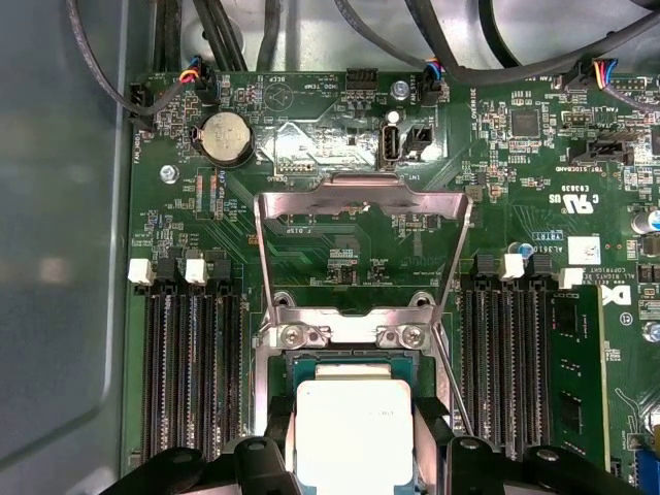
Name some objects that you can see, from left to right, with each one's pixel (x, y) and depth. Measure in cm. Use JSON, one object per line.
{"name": "black cable", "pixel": [81, 41], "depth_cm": 13.1}
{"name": "silver screw", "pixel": [169, 174], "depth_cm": 16.5}
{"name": "black RAM slot", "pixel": [185, 345], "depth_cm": 15.8}
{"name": "black cable", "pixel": [218, 47], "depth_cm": 18.0}
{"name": "black cable", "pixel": [226, 30], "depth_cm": 18.1}
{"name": "black RAM slot", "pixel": [232, 317], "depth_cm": 16.0}
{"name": "black cable", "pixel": [266, 54], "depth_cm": 18.5}
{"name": "silver screw", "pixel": [293, 335], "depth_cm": 15.6}
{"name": "black cable", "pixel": [349, 13], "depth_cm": 12.3}
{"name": "silver screw", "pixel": [400, 91], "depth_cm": 16.8}
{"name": "silver screw", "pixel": [413, 336], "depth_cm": 15.5}
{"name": "metal CPU socket bracket", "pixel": [418, 326], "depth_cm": 15.4}
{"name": "black cable", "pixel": [431, 18], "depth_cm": 12.8}
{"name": "black RAM slot", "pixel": [467, 334], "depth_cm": 15.9}
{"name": "silver screw", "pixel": [470, 443], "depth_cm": 10.5}
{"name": "black cable", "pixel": [494, 39], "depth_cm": 17.4}
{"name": "black RAM slot", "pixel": [506, 344], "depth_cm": 15.8}
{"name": "silver screw", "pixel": [548, 455], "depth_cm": 9.9}
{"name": "green motherboard", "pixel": [554, 300], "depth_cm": 15.4}
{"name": "silver screw", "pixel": [651, 330], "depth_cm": 16.0}

